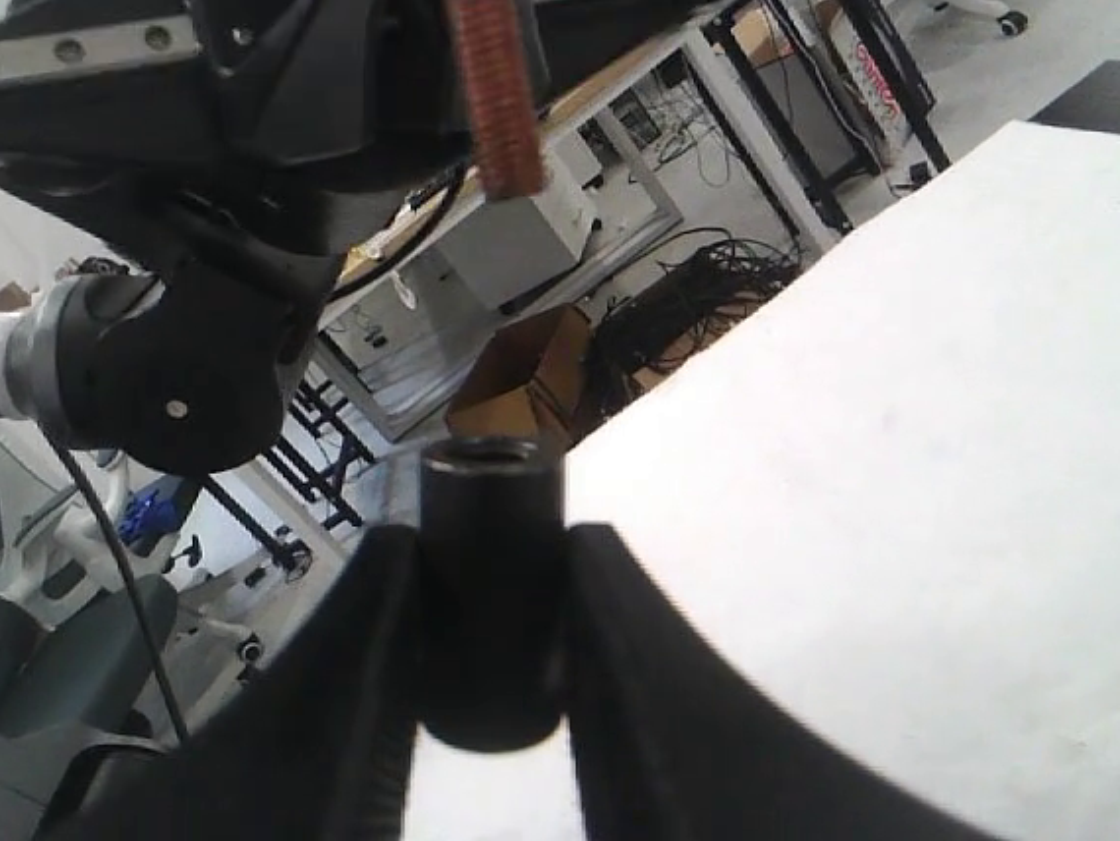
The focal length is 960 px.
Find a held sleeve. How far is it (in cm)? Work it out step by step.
Location: (492, 606)
Endpoints: (493, 437), (493, 751)
Apparent size = 751 - 437 = 314 px
Real size ≈ 3.4 cm
Depth = focal length * real size / apparent size = 960 * 3.4 / 314 = 10.4 cm
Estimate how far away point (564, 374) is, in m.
2.13
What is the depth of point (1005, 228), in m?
0.60
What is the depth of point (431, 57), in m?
0.17
